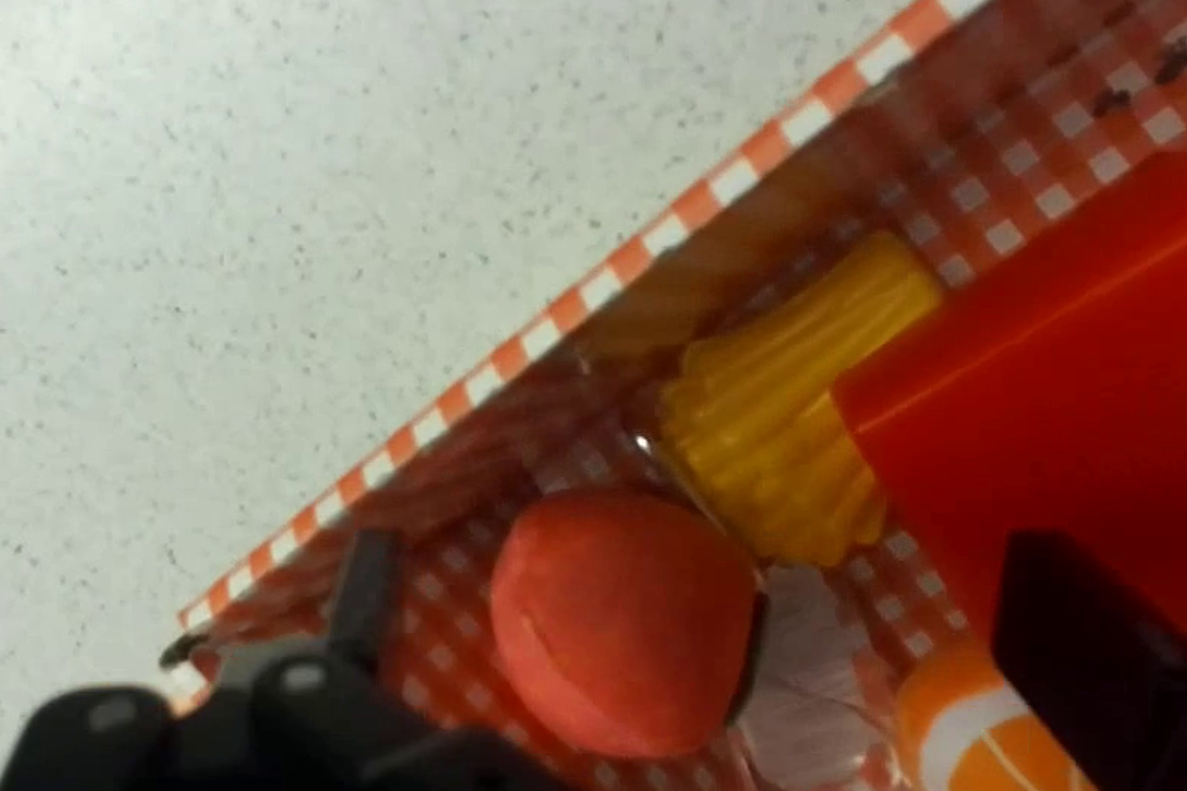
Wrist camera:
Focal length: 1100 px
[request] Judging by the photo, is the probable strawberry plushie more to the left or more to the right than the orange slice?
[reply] Left.
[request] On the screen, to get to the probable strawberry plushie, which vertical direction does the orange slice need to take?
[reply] Up.
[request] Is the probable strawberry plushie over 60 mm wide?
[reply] No.
